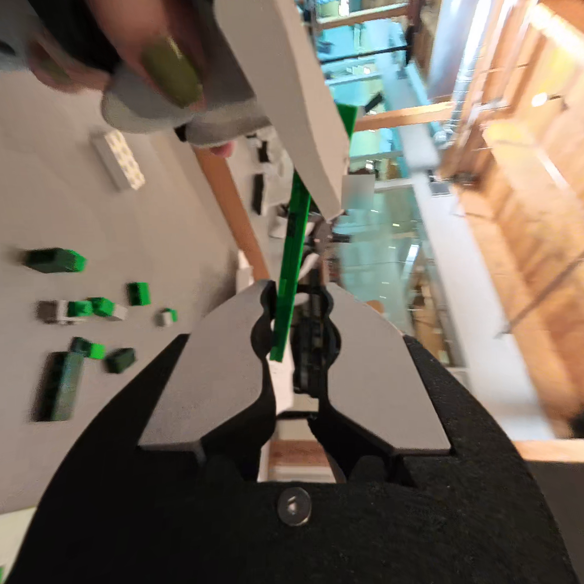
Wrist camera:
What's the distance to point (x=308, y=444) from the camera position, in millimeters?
Around 2235 millimeters
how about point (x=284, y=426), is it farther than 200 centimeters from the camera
Yep
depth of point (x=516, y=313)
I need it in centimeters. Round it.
Around 381 centimeters
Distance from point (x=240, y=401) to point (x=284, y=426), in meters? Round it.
Around 3.90 meters
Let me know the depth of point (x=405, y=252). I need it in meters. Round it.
Around 4.91 meters
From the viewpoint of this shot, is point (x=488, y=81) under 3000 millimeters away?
Nope
